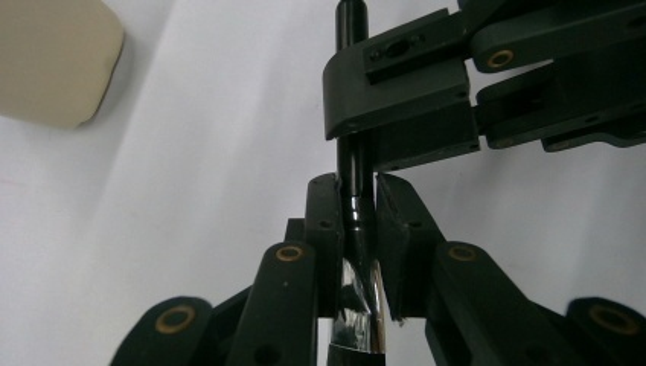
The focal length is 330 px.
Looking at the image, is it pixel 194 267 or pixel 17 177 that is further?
pixel 17 177

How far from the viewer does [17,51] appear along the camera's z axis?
0.150 metres

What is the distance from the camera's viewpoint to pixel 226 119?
19.6cm

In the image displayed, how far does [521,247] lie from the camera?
0.167m

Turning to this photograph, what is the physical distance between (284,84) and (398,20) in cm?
7.4

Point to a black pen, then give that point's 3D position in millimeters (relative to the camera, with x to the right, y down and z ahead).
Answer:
(354, 165), at (8, -5, 90)

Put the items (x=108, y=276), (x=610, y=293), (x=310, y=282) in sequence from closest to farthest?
(x=310, y=282), (x=610, y=293), (x=108, y=276)

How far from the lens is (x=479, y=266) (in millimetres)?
66

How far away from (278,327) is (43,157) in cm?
23.7

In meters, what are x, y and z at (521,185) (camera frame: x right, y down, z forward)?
(0.102, 0.001, 0.170)

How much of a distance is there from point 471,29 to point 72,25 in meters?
0.194

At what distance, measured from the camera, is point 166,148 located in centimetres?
19.9

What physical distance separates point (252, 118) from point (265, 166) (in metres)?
0.030

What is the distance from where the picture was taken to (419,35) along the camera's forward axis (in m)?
0.068

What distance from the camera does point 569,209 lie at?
0.166 meters

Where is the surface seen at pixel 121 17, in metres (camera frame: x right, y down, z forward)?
(-0.131, -0.107, 0.212)

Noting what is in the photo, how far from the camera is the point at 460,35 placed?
0.068m

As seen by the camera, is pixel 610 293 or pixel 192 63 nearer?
pixel 610 293
